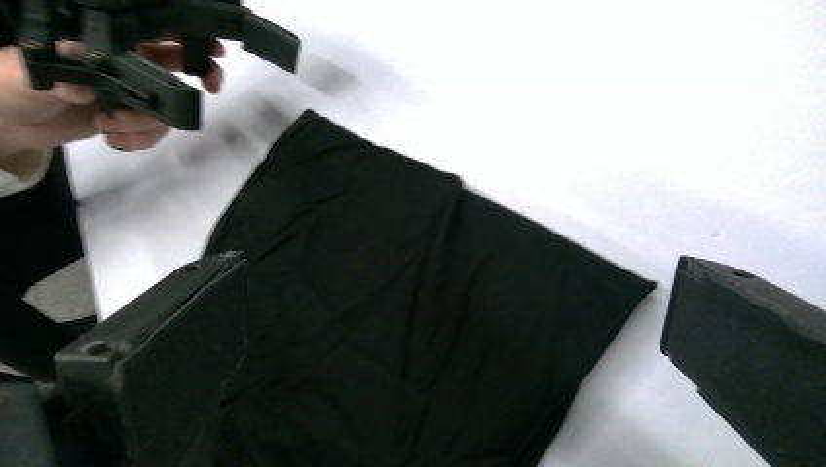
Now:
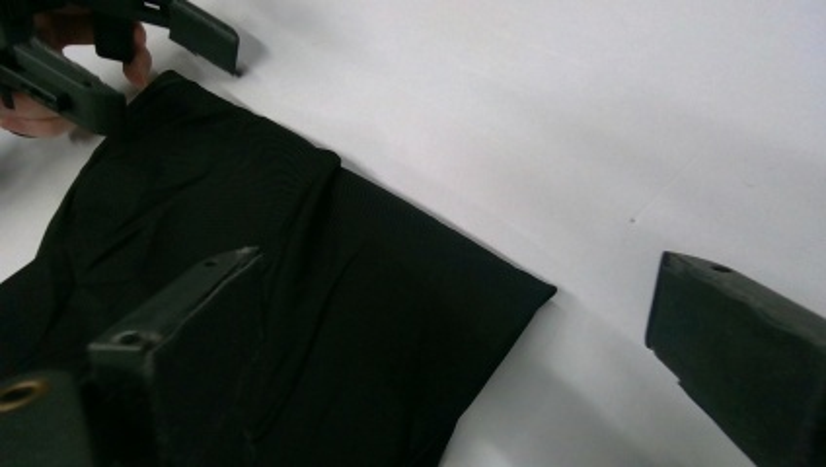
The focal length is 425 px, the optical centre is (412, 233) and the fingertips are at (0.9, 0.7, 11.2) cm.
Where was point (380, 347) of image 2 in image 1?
[512, 327]
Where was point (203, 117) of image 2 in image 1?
[337, 147]
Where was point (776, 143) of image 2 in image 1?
out of view
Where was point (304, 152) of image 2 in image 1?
[429, 175]
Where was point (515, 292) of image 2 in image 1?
[620, 288]
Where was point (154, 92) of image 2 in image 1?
[298, 127]
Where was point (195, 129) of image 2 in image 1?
[331, 155]
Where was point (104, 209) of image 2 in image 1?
[263, 216]
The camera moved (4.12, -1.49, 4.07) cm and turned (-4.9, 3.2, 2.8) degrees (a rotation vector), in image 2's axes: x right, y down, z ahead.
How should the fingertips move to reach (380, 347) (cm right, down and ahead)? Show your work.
Same point in image 1: (512, 327)
Lens distortion: small
Without the rotation = (512, 327) rotated by (4.9, -3.2, -2.8) degrees = (489, 284)
Parallax in x = 489 - 380 = 109 px
Pixels from centre = 489 - 412 = 77 px
Depth = (focal length * move right - pixels from centre * move ahead) / parallax = (425 * 4.12 - 77 * 4.07) / 109 = (1751 - 313.39) / 109 = 1437.61 / 109 = 13.2 cm
Right of the camera = (x - centre x) * depth / focal length = (380 - 412) * 13.2 / 425 = -1.0 cm
Down from the camera = (y - centre y) * depth / focal length = (347 - 233) * 13.2 / 425 = 3.5 cm
From the fingertips = (right, down, depth) - fingertips = (-1.0, 3.5, 13.2) - (0.9, 0.7, 11.2) = (-1.9, 2.8, 2.0) cm
If I closed now, would that point be between the fingertips? no
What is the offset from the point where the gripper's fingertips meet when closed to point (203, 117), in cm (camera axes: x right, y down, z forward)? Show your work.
Same point in image 1: (337, 147)
Lens distortion: small
Without the rotation = (337, 147) rotated by (4.9, -3.2, -2.8) degrees = (305, 112)
Parallax in x = 305 - 203 = 102 px
Pixels from centre = 305 - 412 = -107 px
Depth = (focal length * move right - pixels from centre * move ahead) / parallax = (425 * 4.12 - (-107) * 4.07) / 102 = (1751 - (-435.49)) / 102 = 2186.49 / 102 = 21.4 cm
Right of the camera = (x - centre x) * depth / focal length = (203 - 412) * 21.4 / 425 = -10.5 cm
Down from the camera = (y - centre y) * depth / focal length = (117 - 233) * 21.4 / 425 = -5.8 cm
From the fingertips = (right, down, depth) - fingertips = (-10.5, -5.8, 21.4) - (0.9, 0.7, 11.2) = (-11.4, -6.5, 10.2) cm
If I closed now, would that point be between the fingertips? no
